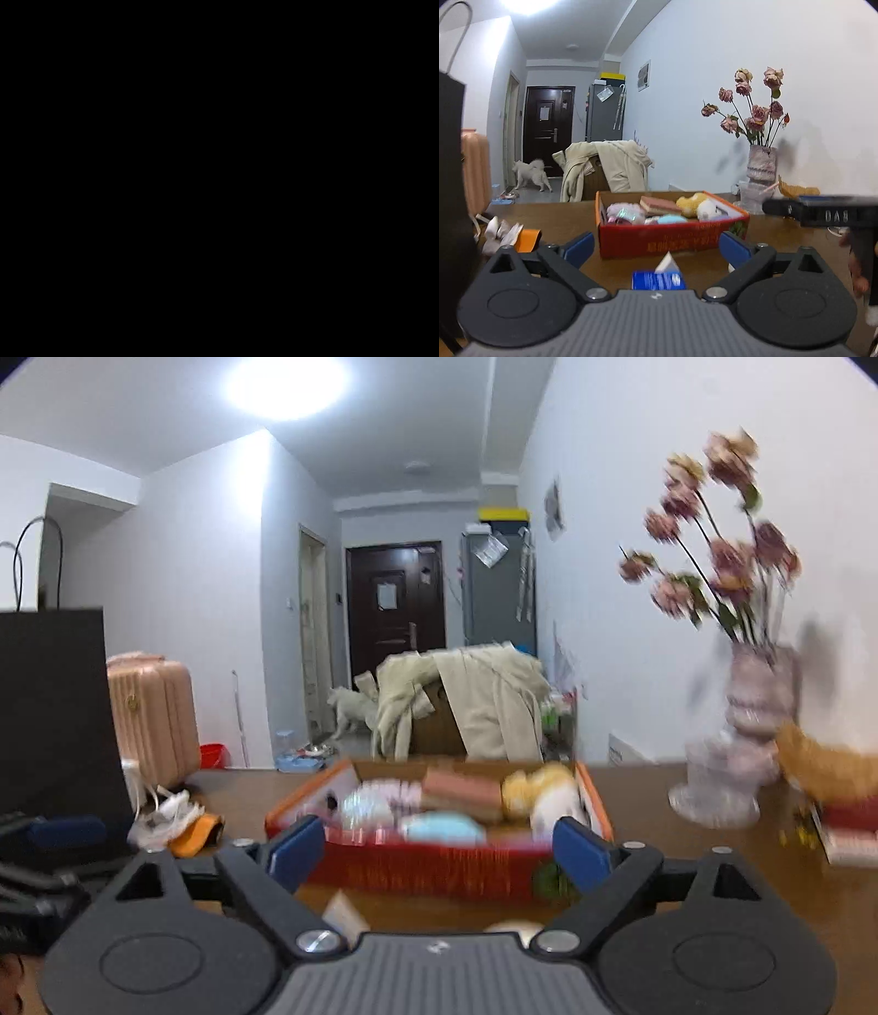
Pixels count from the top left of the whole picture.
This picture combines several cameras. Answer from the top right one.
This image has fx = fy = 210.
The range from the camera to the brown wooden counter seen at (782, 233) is 0.5 meters.
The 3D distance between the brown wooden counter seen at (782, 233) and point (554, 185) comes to 3.9 meters.
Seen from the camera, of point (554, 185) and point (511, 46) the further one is point (554, 185).
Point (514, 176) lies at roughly 3.3 meters from the camera.
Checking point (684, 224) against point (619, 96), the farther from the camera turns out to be point (619, 96).
